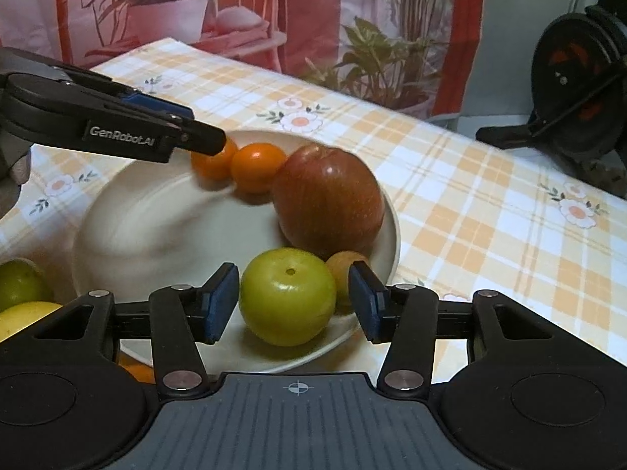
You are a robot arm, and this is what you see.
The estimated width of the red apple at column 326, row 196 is 5.9 centimetres.
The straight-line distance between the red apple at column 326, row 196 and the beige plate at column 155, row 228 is 12.3 centimetres.
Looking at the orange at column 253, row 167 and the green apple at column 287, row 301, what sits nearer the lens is the green apple.
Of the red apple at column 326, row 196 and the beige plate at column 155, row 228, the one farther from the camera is the beige plate.
